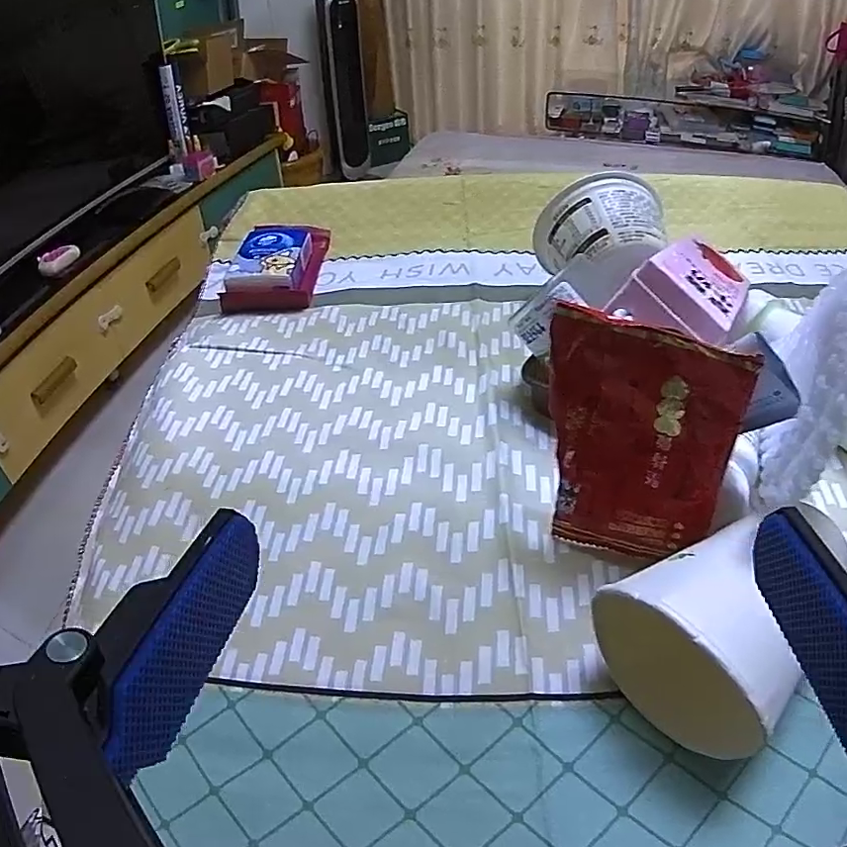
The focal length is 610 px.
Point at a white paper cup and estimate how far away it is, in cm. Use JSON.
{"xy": [692, 643], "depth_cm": 16.8}
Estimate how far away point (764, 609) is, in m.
0.178
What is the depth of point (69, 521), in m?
1.139
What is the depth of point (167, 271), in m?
1.673
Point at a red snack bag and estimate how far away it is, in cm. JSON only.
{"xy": [648, 407], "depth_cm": 23.3}
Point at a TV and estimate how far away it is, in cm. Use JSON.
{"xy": [5, 143], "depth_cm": 122.0}
